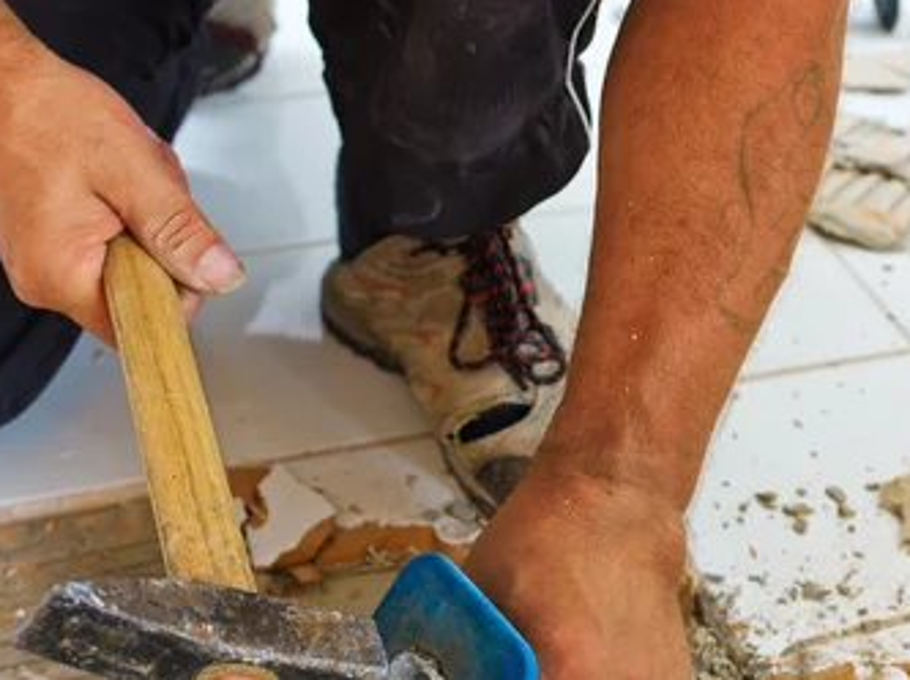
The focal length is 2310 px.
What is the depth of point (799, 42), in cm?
98.0
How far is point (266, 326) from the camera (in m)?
1.286
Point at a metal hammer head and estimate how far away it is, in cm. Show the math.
Location: (209, 643)
Endpoints: (28, 618), (383, 670)
Size in pixels = √((383 − 28)² + (670 − 618)²) = 359 px
Actual size ≈ 12.7 cm
Distance from the camera = focal length × actual size / size in pixels = 2310 × 12.7 / 359 = 81.7 cm
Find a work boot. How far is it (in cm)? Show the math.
Location: (463, 345)
Endpoints: (386, 238), (536, 446)
Size in pixels = √((536 − 386)² + (446 − 238)²) = 256 px
Actual size ≈ 13.4 cm
Distance from the camera = focal length × actual size / size in pixels = 2310 × 13.4 / 256 = 120.9 cm
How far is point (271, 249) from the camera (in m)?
1.361
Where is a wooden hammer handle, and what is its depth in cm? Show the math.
Location: (173, 424)
Endpoints: (124, 236), (217, 583)
Size in pixels = √((217 − 124)² + (583 − 236)²) = 359 px
Actual size ≈ 13.9 cm
Distance from the camera = focal length × actual size / size in pixels = 2310 × 13.9 / 359 = 89.4 cm
